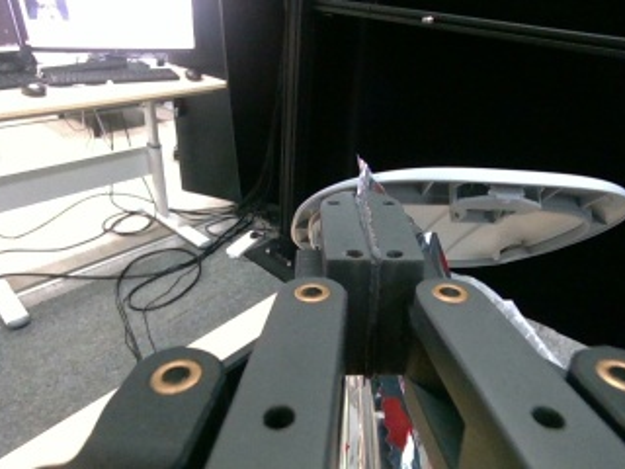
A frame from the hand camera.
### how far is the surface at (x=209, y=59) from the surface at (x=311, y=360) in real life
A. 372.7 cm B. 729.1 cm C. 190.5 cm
C. 190.5 cm

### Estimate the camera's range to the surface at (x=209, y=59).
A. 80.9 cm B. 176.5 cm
B. 176.5 cm

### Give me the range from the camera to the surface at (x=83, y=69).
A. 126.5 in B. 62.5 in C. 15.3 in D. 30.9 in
B. 62.5 in

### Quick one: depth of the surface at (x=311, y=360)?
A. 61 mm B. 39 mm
A. 61 mm

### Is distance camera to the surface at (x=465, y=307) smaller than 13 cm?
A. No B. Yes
B. Yes

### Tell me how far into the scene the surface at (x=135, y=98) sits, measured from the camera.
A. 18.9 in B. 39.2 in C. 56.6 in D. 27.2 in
C. 56.6 in

